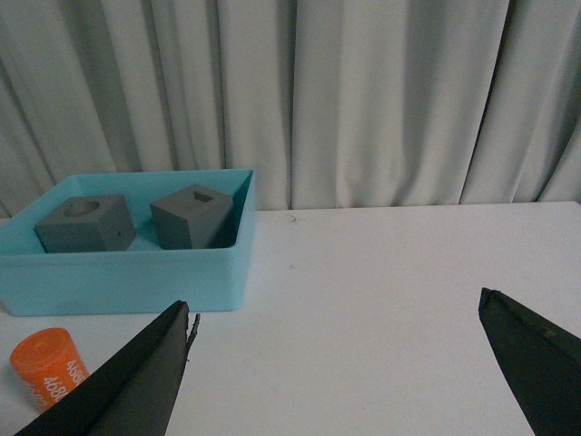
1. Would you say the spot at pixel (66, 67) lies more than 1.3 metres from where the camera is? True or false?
false
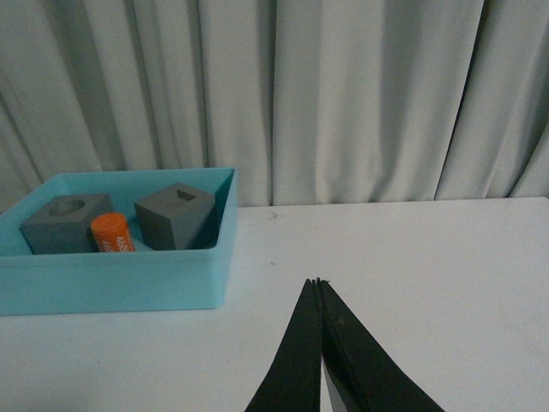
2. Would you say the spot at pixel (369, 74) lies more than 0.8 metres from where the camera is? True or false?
false
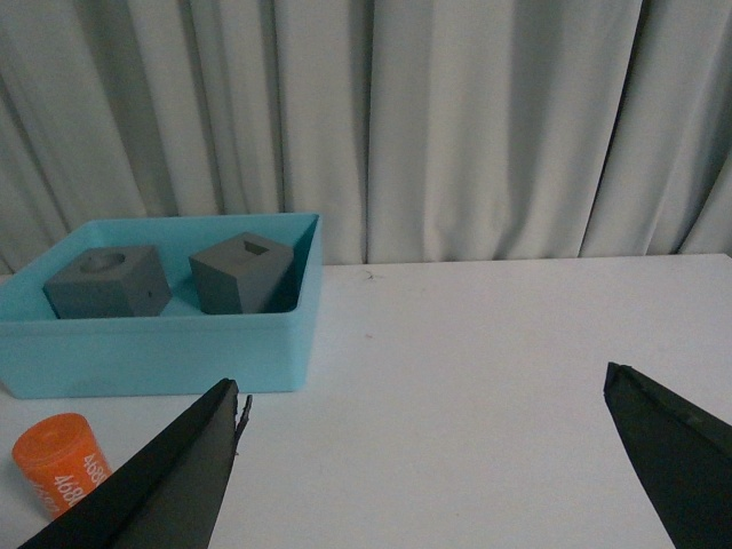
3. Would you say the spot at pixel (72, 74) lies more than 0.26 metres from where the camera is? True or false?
true
